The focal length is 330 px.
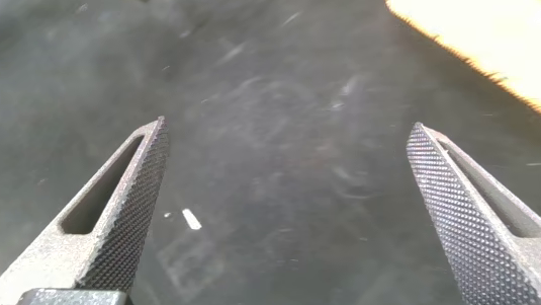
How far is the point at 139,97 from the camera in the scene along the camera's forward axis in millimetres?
341

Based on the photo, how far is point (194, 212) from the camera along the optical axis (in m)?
0.293

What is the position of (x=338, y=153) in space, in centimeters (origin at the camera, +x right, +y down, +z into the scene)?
(5.7, 0.1, 28.0)

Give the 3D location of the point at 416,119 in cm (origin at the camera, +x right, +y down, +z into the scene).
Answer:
(12.1, -2.8, 27.4)

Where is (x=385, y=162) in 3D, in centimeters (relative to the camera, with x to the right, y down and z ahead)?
(9.4, 0.8, 26.9)

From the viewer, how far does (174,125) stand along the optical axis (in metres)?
0.322

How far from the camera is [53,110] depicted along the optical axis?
362 mm

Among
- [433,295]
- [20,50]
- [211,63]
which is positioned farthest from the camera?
[20,50]

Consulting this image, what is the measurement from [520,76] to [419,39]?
84 mm

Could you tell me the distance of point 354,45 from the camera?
0.304 meters

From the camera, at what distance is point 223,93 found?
0.320 metres

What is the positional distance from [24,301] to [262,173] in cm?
22.7

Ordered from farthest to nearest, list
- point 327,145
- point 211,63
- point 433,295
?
point 211,63
point 327,145
point 433,295

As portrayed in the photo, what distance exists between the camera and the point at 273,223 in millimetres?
275

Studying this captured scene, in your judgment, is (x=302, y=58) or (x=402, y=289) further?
(x=302, y=58)

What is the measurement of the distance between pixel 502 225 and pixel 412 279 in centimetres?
17.7

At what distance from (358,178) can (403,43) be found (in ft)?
0.430

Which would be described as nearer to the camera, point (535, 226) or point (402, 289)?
point (535, 226)

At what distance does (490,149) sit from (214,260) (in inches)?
9.35

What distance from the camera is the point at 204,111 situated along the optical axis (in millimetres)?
318

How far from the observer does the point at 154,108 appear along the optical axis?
0.333 m

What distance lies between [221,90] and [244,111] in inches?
1.34

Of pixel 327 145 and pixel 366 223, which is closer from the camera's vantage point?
pixel 366 223
